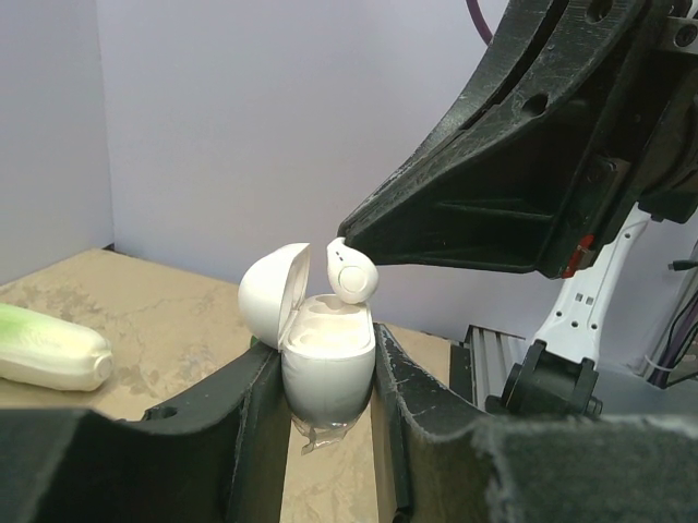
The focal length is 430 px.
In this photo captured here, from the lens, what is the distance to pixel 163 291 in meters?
0.719

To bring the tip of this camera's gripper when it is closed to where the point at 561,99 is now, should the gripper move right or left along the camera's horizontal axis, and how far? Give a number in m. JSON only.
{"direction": "right", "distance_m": 0.073}

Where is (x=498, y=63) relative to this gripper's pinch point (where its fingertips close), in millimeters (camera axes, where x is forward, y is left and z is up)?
(6, -60, 98)

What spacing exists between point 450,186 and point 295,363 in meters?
0.083

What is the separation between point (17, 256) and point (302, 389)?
2.554ft

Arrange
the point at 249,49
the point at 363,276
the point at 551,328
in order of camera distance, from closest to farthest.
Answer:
the point at 363,276, the point at 551,328, the point at 249,49

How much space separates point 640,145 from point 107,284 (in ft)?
2.514

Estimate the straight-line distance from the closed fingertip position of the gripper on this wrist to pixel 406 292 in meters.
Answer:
0.635

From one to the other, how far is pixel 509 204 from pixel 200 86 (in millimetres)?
706

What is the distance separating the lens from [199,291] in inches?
29.09

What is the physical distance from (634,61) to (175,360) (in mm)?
576

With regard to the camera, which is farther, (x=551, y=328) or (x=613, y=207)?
(x=551, y=328)

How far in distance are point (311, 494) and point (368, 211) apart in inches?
14.44

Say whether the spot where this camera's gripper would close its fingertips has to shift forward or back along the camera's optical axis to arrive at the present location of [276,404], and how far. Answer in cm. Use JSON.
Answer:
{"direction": "back", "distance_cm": 6.1}

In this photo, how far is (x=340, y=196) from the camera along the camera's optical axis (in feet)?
2.411

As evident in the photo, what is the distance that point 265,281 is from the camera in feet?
0.337

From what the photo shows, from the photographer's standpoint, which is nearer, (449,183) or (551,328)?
(449,183)

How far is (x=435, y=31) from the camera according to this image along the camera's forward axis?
0.614 meters

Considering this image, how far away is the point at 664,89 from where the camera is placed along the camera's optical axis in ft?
0.462

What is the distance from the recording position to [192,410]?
0.076 m

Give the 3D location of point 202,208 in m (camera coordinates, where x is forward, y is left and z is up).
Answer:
(0.803, 0.291, 0.107)

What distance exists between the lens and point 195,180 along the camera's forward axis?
0.786m

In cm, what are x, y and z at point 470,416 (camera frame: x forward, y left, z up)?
(7.6, -2.0, -2.7)

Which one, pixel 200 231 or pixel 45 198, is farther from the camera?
pixel 200 231

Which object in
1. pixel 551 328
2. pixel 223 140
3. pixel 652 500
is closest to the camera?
pixel 652 500

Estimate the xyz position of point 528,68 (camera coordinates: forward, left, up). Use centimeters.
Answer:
(15.1, -6.2, 7.0)

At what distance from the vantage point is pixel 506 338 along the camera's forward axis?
750 millimetres
